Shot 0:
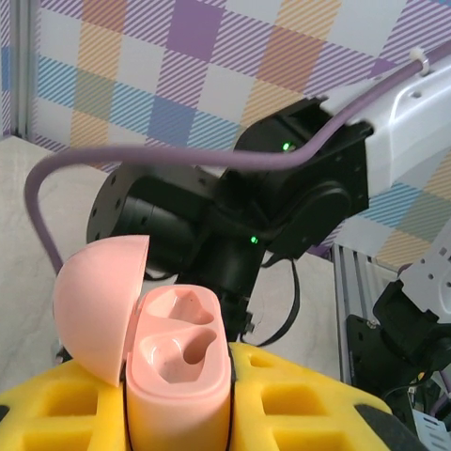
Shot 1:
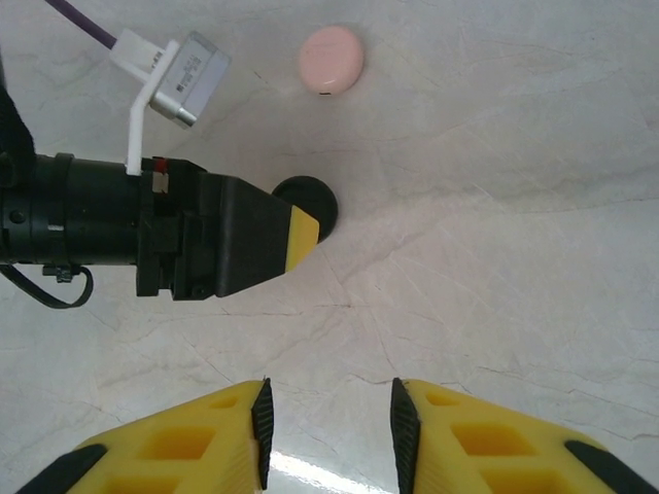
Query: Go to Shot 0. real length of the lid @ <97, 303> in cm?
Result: 3 cm end to end.
